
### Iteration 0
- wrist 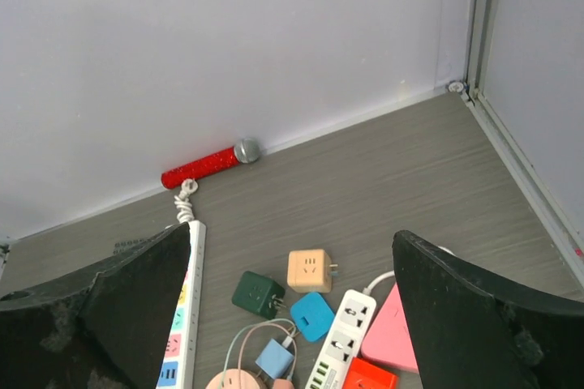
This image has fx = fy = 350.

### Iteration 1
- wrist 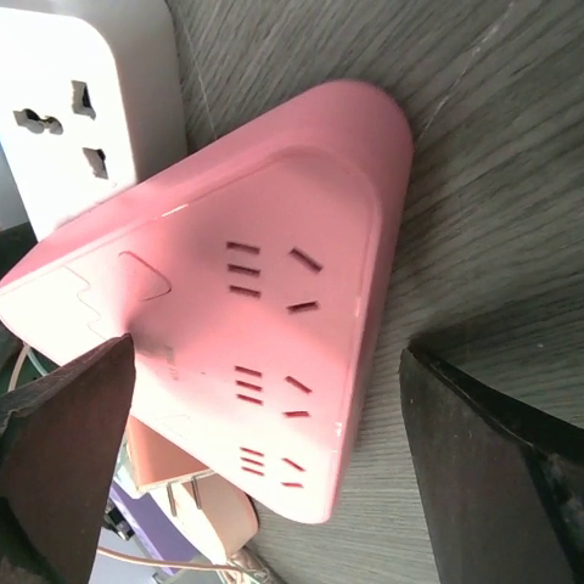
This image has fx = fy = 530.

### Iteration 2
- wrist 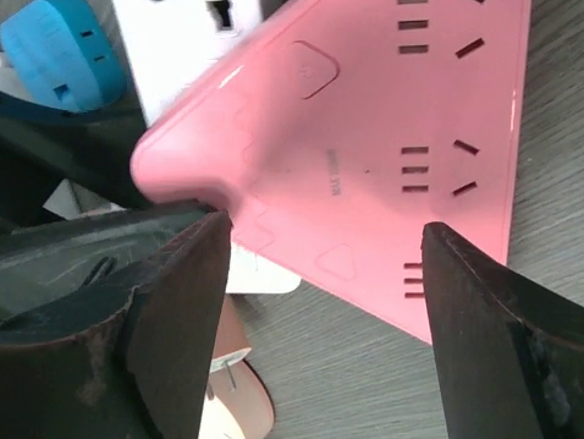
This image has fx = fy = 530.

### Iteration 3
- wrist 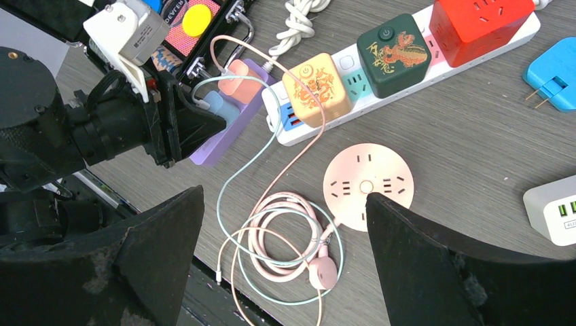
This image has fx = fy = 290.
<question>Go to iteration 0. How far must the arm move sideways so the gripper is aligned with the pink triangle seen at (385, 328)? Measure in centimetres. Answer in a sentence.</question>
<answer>For the fingers to line up with the pink triangle seen at (385, 328), the hand should shift 12.1cm to the right.</answer>
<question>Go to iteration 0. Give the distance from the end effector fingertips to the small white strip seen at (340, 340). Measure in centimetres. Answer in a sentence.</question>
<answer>The distance separating the small white strip seen at (340, 340) from the fingertips is 39.6cm.</answer>
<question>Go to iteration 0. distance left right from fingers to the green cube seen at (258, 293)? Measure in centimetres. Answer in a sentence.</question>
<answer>Taken left-right from the claw, the green cube seen at (258, 293) is located 5.7cm to the left.</answer>
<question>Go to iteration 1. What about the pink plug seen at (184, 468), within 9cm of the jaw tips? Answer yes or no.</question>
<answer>No</answer>
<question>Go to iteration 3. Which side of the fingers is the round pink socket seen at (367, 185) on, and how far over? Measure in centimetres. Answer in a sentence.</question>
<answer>The off-center distance of the round pink socket seen at (367, 185) from the gripper centerline is 9.1cm to the right.</answer>
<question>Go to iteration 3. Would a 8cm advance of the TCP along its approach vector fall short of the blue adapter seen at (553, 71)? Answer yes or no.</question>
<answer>Yes</answer>
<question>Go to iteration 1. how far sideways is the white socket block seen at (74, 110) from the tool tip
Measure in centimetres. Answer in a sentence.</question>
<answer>The lateral offset of the white socket block seen at (74, 110) from the gripper fingertips is 5.4cm to the left.</answer>
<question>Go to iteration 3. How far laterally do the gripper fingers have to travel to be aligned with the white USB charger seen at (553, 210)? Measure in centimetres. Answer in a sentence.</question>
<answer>The left/right displacement of the white USB charger seen at (553, 210) relative to the tool tip is 24.3cm to the right.</answer>
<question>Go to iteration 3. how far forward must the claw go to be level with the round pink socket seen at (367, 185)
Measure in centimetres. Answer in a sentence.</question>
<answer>Only counting the approach direction, the round pink socket seen at (367, 185) is forward of the fingertip plane by 11.0cm.</answer>
